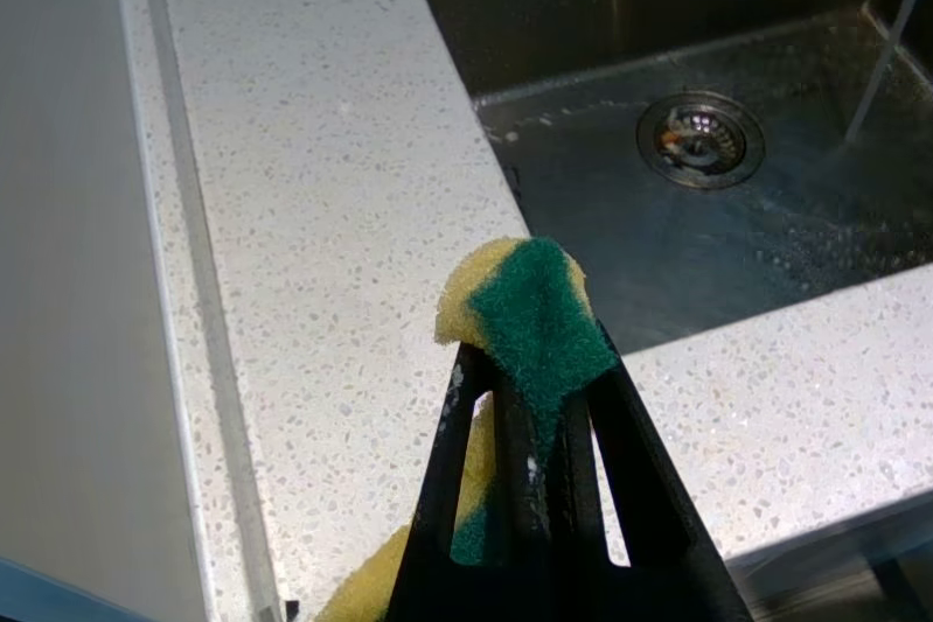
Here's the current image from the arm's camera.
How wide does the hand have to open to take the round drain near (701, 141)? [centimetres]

Approx. 11.3 centimeters.

